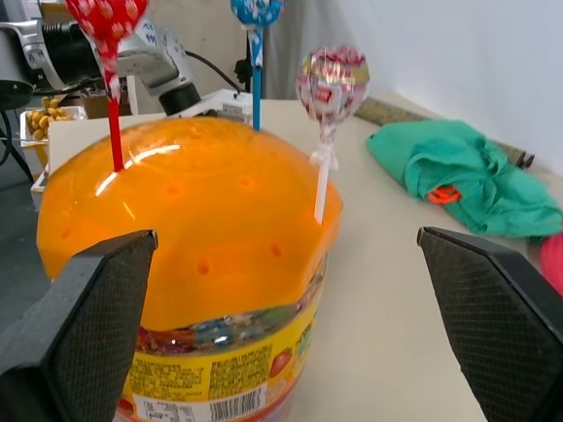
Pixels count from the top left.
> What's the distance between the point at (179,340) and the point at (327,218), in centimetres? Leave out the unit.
8.2
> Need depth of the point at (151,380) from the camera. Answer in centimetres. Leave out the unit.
16.5
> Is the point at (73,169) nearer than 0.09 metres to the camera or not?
no
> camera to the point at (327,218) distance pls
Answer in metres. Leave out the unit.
0.174
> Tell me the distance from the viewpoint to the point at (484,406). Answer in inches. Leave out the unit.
2.9
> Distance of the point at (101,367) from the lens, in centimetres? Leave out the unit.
6.7
